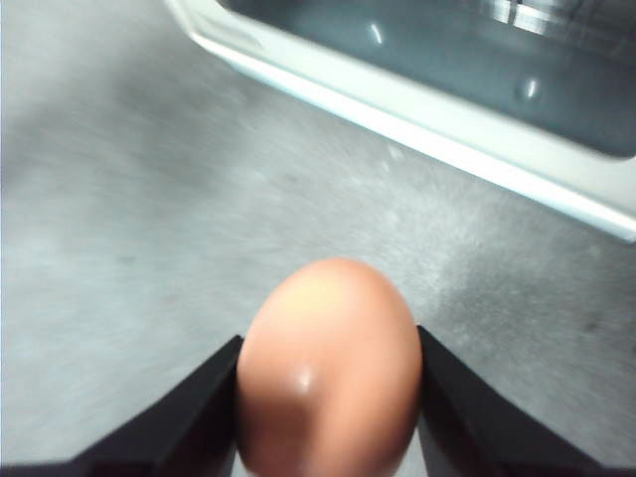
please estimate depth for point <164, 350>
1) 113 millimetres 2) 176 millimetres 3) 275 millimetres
3) 275 millimetres
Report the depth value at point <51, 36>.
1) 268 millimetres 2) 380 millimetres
2) 380 millimetres
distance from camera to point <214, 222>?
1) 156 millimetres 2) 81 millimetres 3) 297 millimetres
3) 297 millimetres
